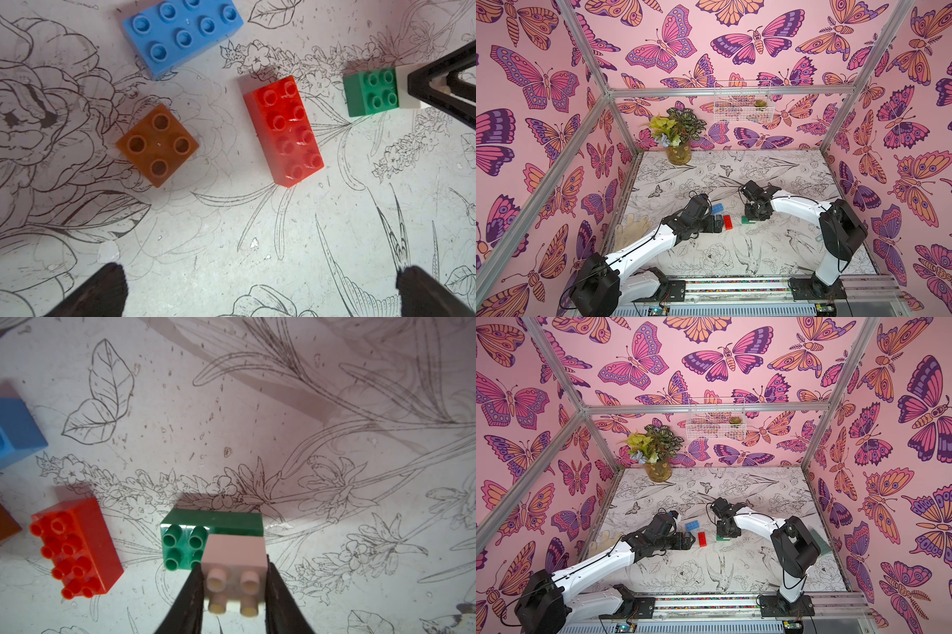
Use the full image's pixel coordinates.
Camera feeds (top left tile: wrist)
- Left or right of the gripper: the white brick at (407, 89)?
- right
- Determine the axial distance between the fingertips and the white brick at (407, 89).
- 14.2 cm
